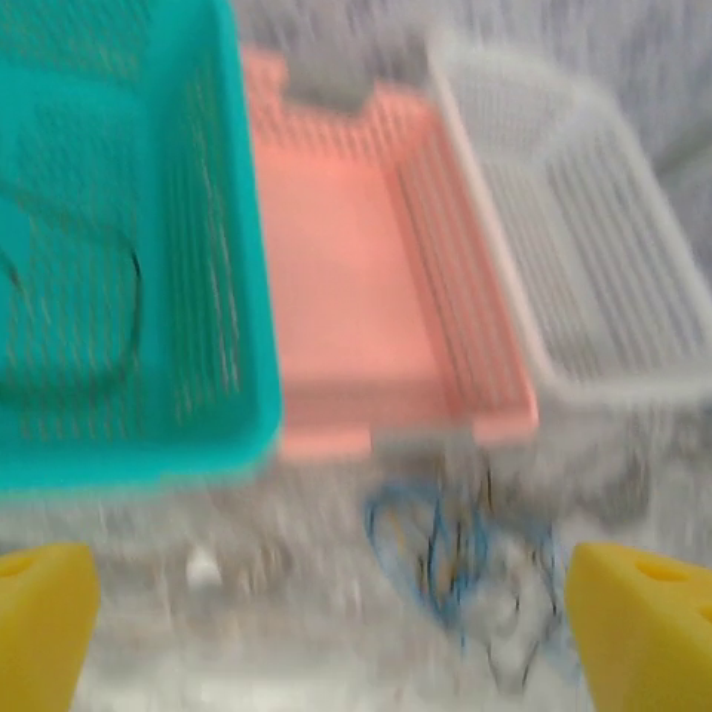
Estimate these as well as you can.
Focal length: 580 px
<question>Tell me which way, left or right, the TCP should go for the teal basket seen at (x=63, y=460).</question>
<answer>left</answer>
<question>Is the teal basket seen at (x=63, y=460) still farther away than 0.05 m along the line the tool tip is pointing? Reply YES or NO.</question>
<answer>YES</answer>
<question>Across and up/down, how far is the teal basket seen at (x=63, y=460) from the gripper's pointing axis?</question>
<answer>0.106 m to the left and 0.066 m down</answer>
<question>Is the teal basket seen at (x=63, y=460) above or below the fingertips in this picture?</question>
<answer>above</answer>
